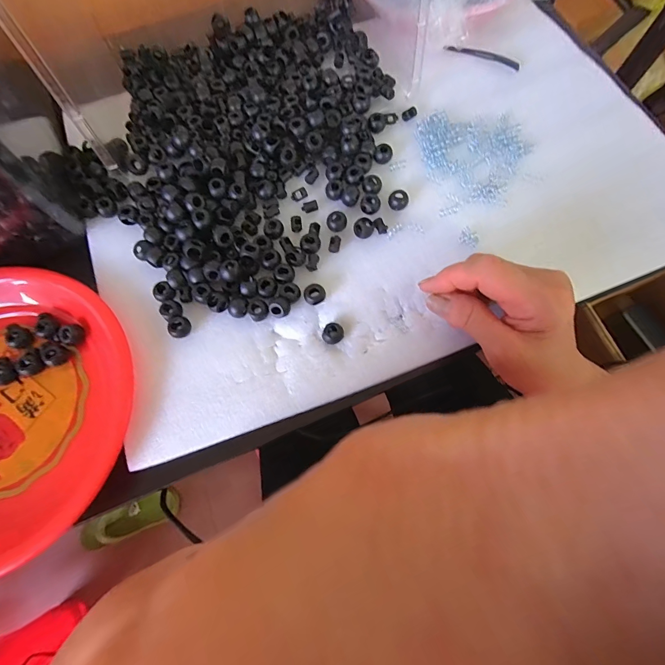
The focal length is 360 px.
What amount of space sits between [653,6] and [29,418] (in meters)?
0.997

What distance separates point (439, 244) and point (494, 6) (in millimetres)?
238

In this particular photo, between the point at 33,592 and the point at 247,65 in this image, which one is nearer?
the point at 247,65

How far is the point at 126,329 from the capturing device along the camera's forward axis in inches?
11.44

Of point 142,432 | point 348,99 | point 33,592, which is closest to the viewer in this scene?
point 142,432

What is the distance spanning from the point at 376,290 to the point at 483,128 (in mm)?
193

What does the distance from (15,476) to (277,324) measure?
229 millimetres

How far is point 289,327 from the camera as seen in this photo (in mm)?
300

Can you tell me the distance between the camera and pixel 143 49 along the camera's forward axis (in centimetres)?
36.2

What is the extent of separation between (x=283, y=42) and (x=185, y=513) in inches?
39.45

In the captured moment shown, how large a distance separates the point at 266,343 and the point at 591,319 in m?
0.419

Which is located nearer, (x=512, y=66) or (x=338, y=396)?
(x=338, y=396)

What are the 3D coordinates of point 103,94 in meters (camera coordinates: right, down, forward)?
(-0.228, -0.237, 0.359)

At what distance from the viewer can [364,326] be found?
300 mm

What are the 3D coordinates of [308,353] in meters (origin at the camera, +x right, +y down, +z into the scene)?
(-0.019, 0.017, 0.292)

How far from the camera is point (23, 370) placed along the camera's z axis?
0.287m

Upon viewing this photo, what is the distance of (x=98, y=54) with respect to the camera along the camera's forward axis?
35.0 centimetres

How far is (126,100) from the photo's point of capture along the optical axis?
0.363 meters

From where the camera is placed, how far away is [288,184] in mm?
332

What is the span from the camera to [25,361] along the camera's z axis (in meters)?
0.288

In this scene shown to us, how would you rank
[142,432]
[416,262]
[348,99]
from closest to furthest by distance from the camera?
[142,432]
[416,262]
[348,99]

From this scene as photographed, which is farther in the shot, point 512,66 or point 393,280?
point 512,66

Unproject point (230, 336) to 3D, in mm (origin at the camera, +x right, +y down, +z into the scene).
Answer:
(-84, 4, 297)
